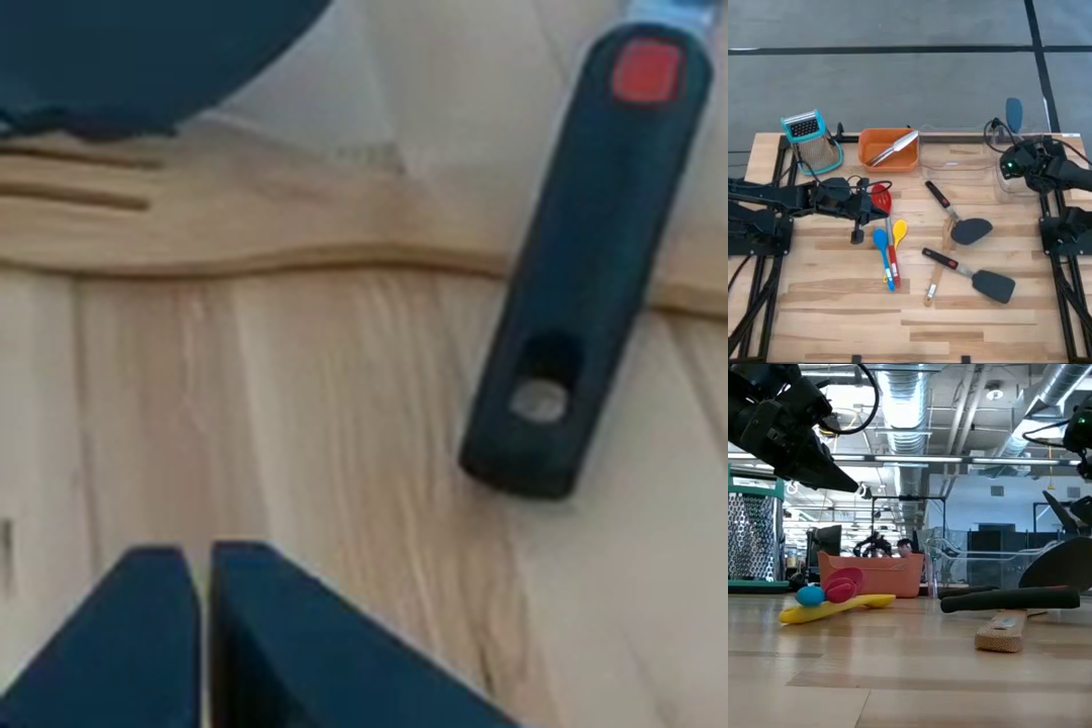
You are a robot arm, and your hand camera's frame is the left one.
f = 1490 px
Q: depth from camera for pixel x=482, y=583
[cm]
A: Close to 28.0 cm.
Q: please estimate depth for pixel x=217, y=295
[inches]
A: Looks like 12.7 in.
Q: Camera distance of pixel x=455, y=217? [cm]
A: It's roughly 33.4 cm from the lens.
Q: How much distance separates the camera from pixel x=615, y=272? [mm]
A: Maybe 303 mm.
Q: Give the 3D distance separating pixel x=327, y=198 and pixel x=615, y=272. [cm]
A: Approximately 6.7 cm.
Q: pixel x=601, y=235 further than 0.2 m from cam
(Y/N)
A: Y
